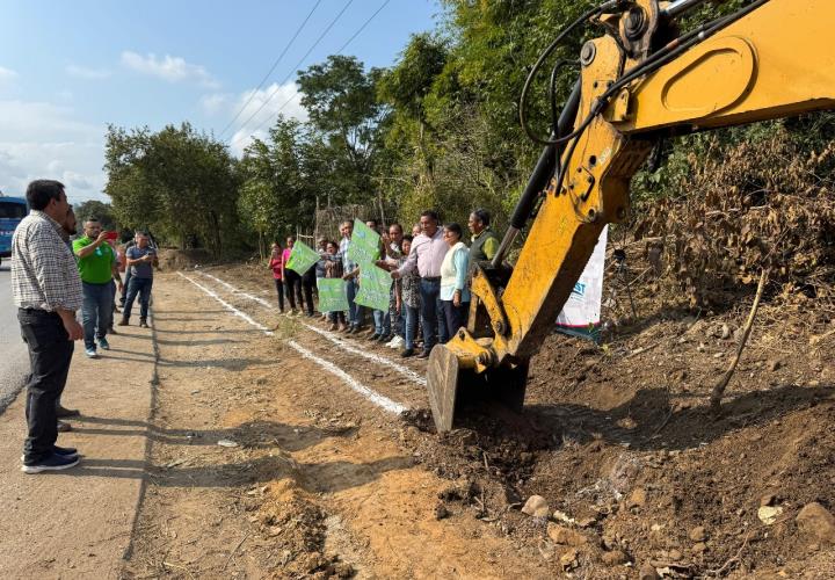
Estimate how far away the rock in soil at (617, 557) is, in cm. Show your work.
Endpoints: (601, 559), (629, 556)
Physical span ≈ 15.1 cm
Span in the image = √((629 - 601)² + (559 - 556)²) = 28 px
Focal length ≈ 560 px
Distance from the camera = focal length × physical span / span in the image = 560 × 15.1 / 28 = 302.0 cm
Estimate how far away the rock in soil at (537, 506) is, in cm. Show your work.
Endpoints: (521, 510), (549, 510)
Physical span ≈ 18.3 cm
Span in the image = 549 - 521 = 28 px
Distance from the camera = focal length × physical span / span in the image = 560 × 18.3 / 28 = 366.0 cm
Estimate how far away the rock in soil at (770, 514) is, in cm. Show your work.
Endpoints: (757, 513), (782, 513)
Physical span ≈ 13.7 cm
Span in the image = 782 - 757 = 25 px
Distance from the camera = focal length × physical span / span in the image = 560 × 13.7 / 25 = 306.9 cm
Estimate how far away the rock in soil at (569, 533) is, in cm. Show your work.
Endpoints: (547, 530), (586, 542)
Physical span ≈ 23.8 cm
Span in the image = √((586 - 547)² + (542 - 530)²) = 41 px
Distance from the camera = focal length × physical span / span in the image = 560 × 23.8 / 41 = 325.1 cm
